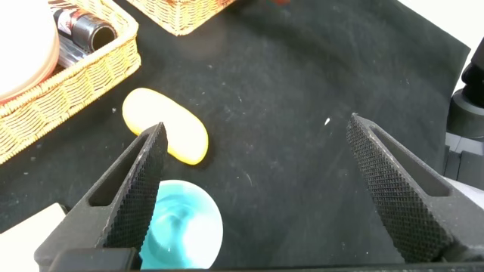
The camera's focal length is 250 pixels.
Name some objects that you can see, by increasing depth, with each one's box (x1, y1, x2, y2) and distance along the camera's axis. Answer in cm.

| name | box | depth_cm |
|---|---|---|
| wicker basket | [0, 0, 141, 164] | 25.0 |
| turquoise bowl | [140, 180, 223, 269] | 26.8 |
| yellow oval object | [123, 88, 208, 165] | 28.6 |
| black cylindrical bottle | [49, 0, 116, 53] | 30.2 |

